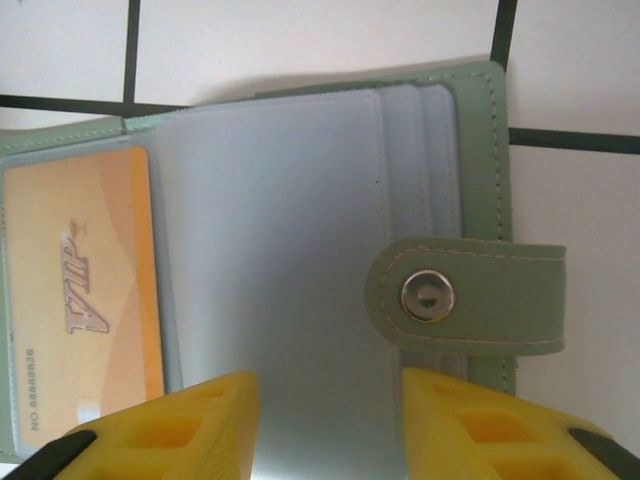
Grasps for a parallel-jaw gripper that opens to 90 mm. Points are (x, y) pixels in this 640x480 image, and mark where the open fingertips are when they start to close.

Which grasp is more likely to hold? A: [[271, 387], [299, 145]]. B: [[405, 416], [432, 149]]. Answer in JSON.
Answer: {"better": "B", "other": "misses"}

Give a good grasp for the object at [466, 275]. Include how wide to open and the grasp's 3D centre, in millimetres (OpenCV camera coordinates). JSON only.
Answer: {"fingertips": [[448, 397], [474, 178]], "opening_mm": 45, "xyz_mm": [29, 9, 80]}

